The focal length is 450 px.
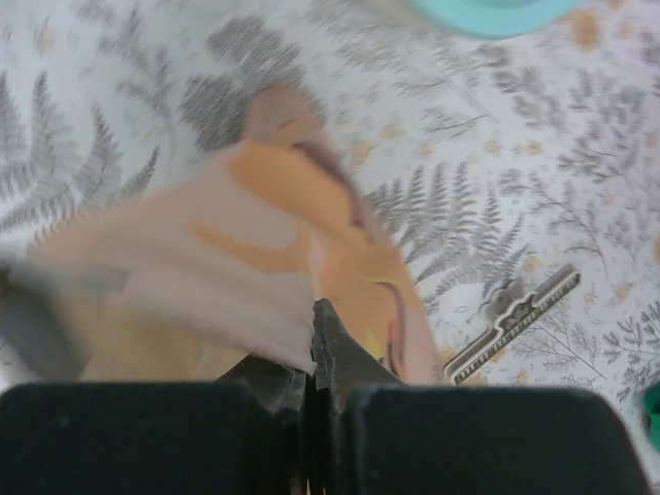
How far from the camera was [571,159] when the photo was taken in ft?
1.247

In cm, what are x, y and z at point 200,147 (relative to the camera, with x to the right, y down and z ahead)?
(-8.3, -6.4, 28.3)

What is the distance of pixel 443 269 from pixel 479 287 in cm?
3.8

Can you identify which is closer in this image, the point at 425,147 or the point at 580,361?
the point at 425,147

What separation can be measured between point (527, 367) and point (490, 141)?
0.671 feet

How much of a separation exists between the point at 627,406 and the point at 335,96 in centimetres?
42.7

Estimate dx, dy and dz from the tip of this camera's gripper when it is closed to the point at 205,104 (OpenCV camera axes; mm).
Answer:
(-73, -110, 131)

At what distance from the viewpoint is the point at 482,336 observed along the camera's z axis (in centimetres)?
38.0

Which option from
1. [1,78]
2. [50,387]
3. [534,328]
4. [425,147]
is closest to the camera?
[50,387]

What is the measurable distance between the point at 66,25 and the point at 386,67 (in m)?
0.200

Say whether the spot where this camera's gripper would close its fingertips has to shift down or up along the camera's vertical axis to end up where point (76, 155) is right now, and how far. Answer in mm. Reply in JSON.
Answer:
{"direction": "up", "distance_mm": 75}

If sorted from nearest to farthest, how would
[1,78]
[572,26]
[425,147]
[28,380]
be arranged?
1. [1,78]
2. [28,380]
3. [425,147]
4. [572,26]

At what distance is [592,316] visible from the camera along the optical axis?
16.50 inches

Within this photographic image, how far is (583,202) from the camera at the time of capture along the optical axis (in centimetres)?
39.2

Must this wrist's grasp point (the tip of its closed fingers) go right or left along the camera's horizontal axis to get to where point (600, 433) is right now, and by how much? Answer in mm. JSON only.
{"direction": "right", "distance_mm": 25}

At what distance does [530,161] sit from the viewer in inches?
14.44

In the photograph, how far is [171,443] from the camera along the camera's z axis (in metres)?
0.030

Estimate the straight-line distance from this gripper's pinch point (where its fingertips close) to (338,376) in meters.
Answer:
0.068

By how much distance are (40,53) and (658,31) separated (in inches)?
18.55

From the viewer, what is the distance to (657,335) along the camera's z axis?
452mm

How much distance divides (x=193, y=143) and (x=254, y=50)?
7.2 centimetres

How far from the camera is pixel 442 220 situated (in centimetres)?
35.0

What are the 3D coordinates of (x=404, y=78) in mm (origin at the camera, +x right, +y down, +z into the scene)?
(53, -120, 320)

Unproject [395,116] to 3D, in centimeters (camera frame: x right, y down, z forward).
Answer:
(4.7, -9.4, 32.3)

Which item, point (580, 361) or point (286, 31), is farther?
point (580, 361)

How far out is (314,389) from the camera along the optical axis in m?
0.077

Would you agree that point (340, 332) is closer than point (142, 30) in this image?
Yes
